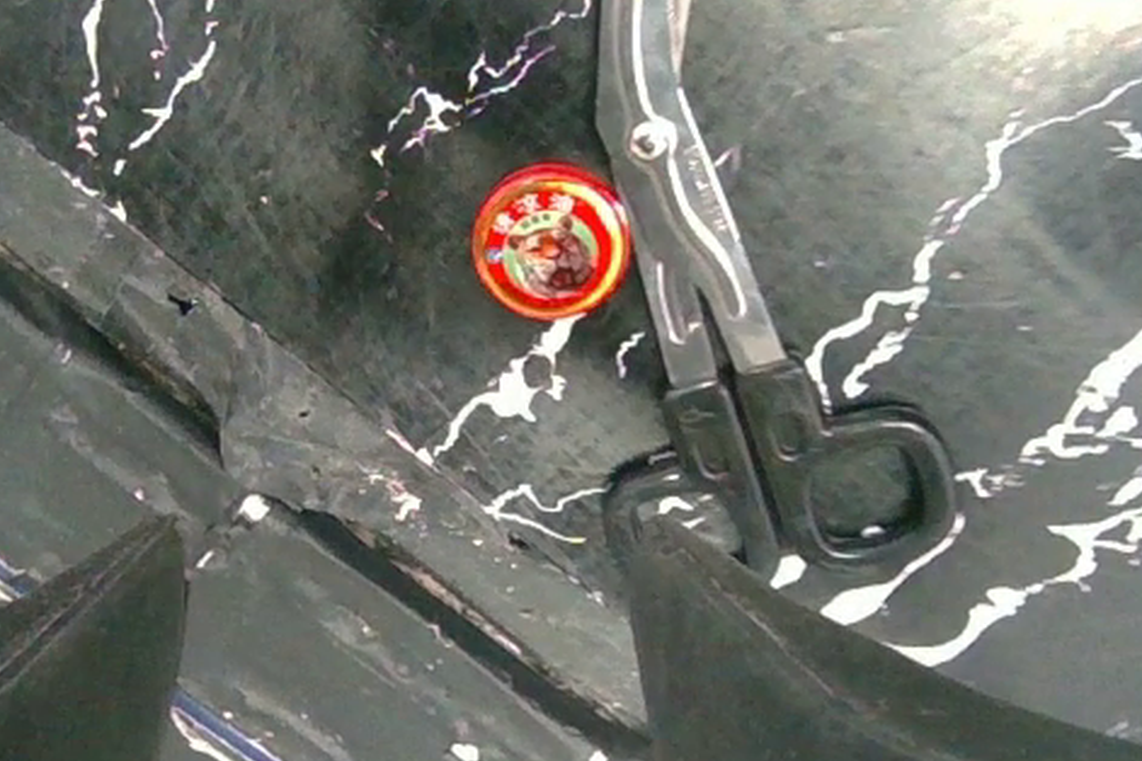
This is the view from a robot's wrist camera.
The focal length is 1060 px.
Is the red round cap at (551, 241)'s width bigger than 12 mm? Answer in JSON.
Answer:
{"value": true}
